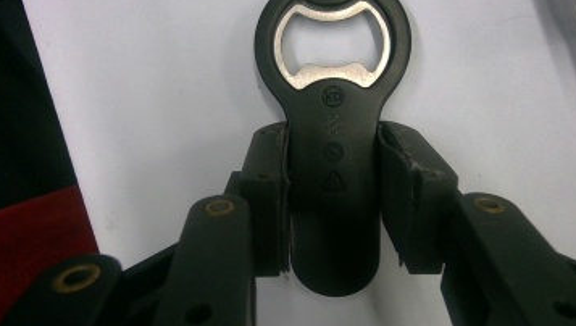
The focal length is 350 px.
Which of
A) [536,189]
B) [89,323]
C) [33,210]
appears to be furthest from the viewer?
[33,210]

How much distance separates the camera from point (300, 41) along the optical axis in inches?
3.80

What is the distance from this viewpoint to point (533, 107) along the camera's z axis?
0.330 ft

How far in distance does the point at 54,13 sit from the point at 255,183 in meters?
0.105

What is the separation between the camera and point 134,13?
0.391 feet

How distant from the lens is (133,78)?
0.391 feet

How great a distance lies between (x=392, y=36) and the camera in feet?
0.291

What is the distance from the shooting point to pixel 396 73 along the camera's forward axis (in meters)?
0.089

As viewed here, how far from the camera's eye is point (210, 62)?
0.115 meters

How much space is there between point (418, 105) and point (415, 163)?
4.0 centimetres

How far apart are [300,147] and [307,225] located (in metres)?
0.020

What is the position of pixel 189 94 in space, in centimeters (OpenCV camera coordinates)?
(-3.2, -2.2, 11.7)

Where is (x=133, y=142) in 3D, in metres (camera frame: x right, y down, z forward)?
(-0.051, -0.007, 0.119)

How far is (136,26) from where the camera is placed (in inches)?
4.69

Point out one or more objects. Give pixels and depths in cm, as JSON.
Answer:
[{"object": "black bottle opener", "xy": [333, 120], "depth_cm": 8.8}]

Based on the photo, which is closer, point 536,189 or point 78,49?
point 536,189

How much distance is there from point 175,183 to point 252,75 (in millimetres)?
43
